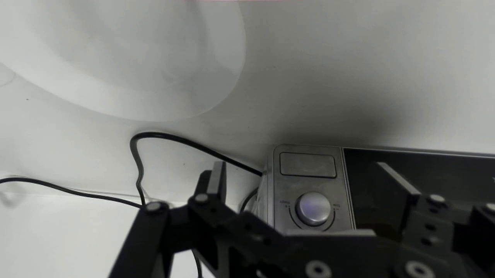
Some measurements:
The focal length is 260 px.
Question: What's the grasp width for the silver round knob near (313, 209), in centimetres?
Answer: Around 3.4cm across.

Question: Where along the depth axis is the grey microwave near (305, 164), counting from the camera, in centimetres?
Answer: It's about 28.5cm away.

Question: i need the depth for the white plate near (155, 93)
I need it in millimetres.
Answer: I'd estimate 247mm.

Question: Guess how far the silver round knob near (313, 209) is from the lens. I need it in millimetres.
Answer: I'd say 251mm.

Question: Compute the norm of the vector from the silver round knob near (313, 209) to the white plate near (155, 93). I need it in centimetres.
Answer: ~18.5cm

